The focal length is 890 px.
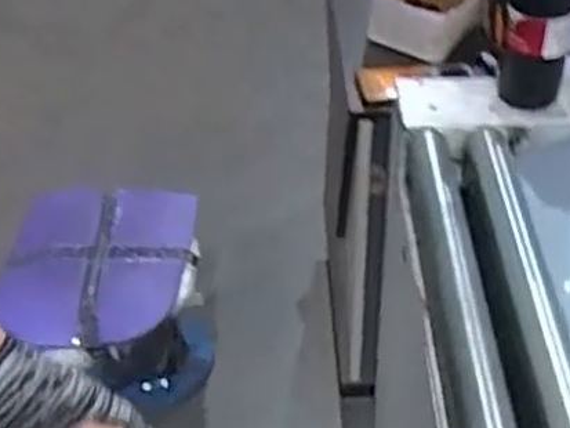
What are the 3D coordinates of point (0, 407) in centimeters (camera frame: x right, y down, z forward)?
(-14.2, 9.8, 48.4)

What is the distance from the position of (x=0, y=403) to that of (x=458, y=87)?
0.719 meters

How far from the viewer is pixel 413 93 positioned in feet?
3.533

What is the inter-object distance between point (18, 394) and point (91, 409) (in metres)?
0.038

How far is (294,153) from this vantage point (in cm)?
191.3

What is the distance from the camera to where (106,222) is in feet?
4.784

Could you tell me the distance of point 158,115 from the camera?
7.385ft

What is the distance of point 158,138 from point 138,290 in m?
0.866

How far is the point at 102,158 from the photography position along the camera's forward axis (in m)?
2.237

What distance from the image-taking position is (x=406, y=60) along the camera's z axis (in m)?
1.221

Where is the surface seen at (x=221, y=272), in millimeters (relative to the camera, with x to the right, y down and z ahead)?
(-134, 127, 2019)

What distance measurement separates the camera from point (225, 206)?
203.0cm

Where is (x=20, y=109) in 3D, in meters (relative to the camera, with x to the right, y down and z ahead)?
(-0.649, -0.264, 2.316)

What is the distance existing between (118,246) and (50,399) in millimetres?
924

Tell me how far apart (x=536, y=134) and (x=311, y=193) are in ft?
2.989

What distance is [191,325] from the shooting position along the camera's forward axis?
1632 mm

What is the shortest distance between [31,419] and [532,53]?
0.709 metres

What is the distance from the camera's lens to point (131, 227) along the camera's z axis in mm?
1480
